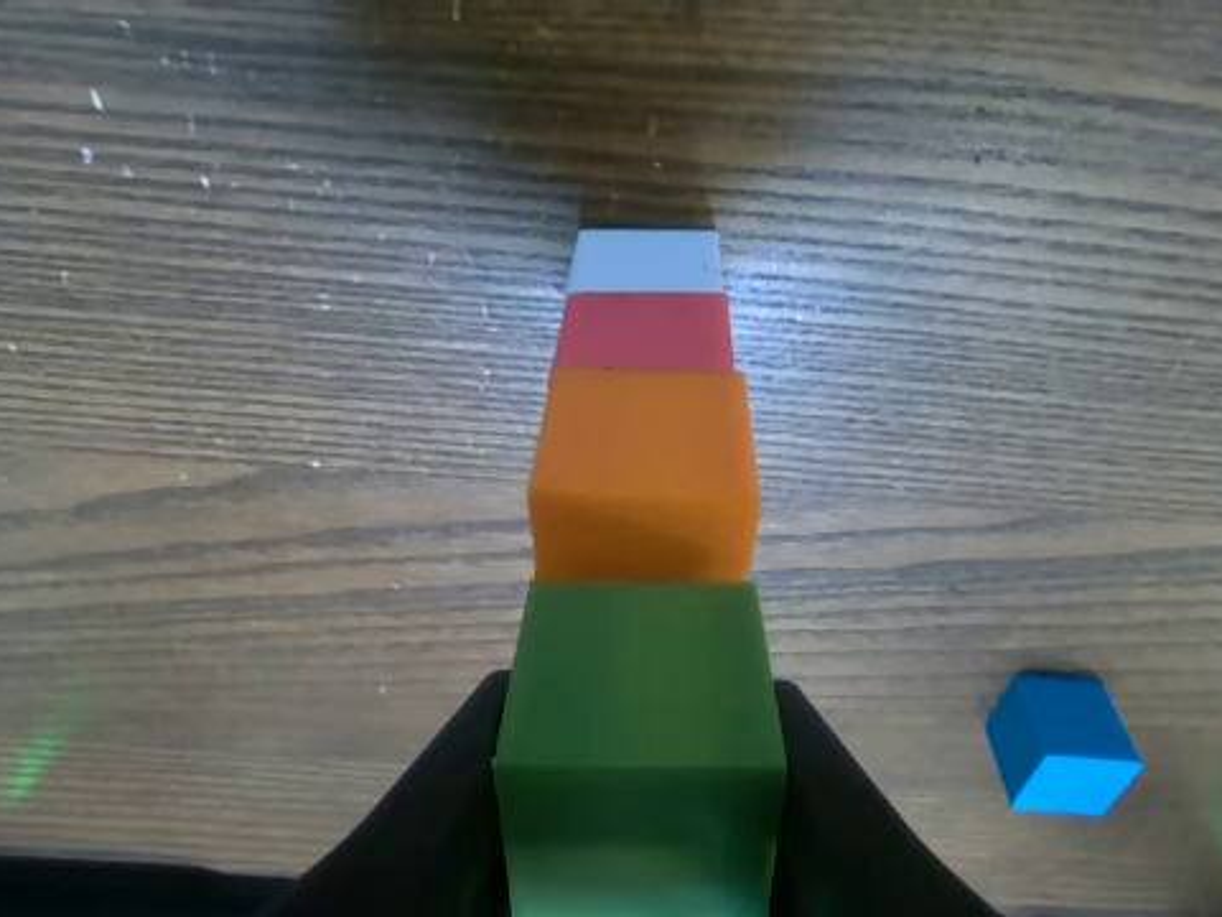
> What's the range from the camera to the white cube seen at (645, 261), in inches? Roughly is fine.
About 6 in.
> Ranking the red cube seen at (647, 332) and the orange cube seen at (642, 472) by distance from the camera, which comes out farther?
The red cube.
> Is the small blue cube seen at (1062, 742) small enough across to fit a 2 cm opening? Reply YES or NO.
NO.
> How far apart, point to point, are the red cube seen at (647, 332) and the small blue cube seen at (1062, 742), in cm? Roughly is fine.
About 17 cm.
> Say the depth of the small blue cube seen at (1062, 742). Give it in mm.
About 214 mm.
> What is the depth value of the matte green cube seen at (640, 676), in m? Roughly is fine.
About 0.08 m.
